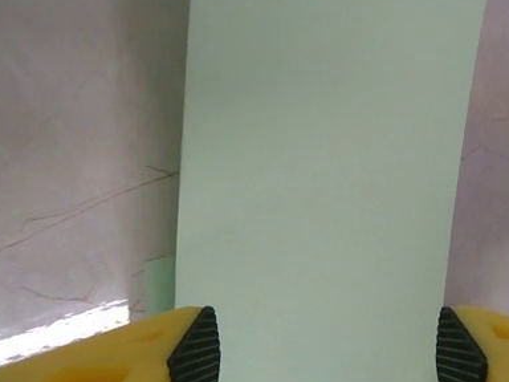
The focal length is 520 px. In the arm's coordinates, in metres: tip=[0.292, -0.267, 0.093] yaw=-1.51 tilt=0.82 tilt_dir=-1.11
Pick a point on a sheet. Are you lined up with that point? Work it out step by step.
Sheet: pixel (324, 161)
Going straight down, the gripper lands at: (137, 231)
Offset right in the picture ~ 0.055 m
Offset up in the picture ~ 0.014 m
Picture right, in the arm's axes = (cos(yaw), sin(yaw)) = (cos(-1.51), sin(-1.51)) = (0.061, -0.998)
Picture up, in the arm's axes = (-sin(yaw), cos(yaw)) = (0.998, 0.061)
Move = offset right * picture right + offset up * picture up = 0.055 * (0.061, -0.998) + 0.014 * (0.998, 0.061) = (0.017, -0.054) m
Goal = tip + move = (0.292, -0.267) + (0.017, -0.054) = (0.309, -0.321) m
Length of the move = sqrt(0.017**2 + (-0.054)**2) = 0.057 m
Lined up (within 0.02 m)? 0.057 >= 0.02, so no
